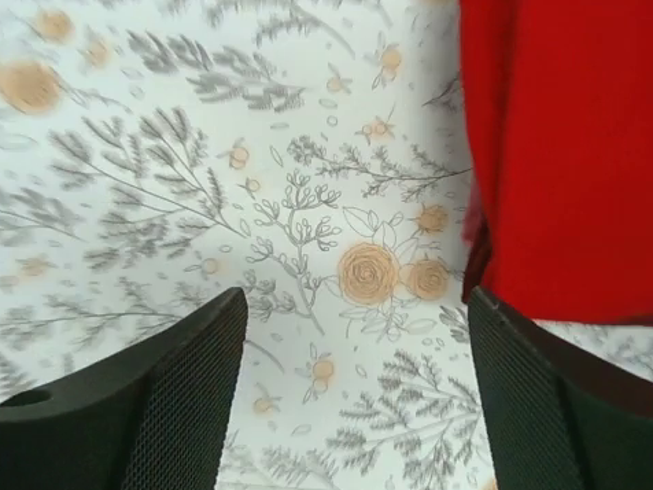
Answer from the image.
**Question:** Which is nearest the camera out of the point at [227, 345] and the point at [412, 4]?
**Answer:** The point at [227, 345] sits closer.

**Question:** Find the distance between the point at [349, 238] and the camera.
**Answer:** Estimated at 13.4in.

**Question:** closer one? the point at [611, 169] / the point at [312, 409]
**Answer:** Closer: the point at [611, 169]

